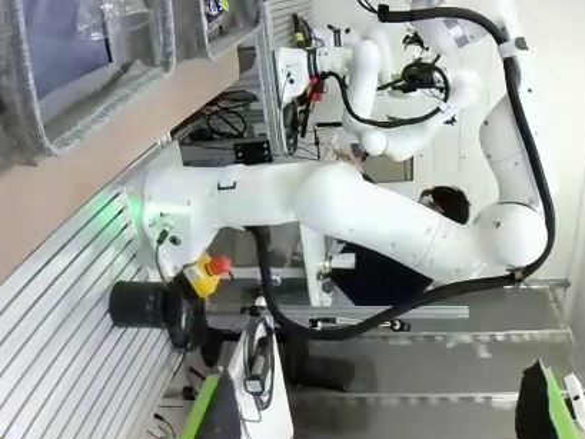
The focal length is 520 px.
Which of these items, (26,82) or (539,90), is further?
(539,90)

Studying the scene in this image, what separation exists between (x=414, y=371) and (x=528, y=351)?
865 mm

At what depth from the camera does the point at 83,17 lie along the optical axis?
1.621 feet

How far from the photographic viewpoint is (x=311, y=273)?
2247 millimetres

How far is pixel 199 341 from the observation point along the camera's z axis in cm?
112.2

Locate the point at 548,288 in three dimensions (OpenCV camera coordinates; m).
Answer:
(2.096, 0.552, 3.883)

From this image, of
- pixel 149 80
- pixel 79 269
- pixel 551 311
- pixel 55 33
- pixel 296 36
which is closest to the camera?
pixel 55 33

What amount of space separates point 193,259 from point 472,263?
52.2 cm

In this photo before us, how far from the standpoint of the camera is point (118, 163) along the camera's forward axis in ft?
1.989

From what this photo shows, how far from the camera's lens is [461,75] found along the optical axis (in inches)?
72.00

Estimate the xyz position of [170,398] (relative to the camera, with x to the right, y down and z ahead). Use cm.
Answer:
(-25.9, 36.7, 102.1)

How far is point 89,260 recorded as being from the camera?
774 millimetres

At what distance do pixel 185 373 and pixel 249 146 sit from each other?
1152 mm

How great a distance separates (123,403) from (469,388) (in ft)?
9.360

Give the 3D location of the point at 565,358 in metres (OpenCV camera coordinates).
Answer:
(1.938, 0.983, 3.256)

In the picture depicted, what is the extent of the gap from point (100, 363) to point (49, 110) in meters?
0.477

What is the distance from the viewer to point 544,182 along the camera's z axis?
2.561ft

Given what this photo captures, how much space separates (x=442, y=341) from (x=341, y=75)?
2280mm

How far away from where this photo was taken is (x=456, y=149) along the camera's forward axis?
141.45 inches

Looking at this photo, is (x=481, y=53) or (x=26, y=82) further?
(x=481, y=53)

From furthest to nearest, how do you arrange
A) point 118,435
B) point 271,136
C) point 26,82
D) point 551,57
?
point 551,57 → point 271,136 → point 118,435 → point 26,82

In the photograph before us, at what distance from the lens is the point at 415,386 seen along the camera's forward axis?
10.639 feet

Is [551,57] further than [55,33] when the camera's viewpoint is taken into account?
Yes
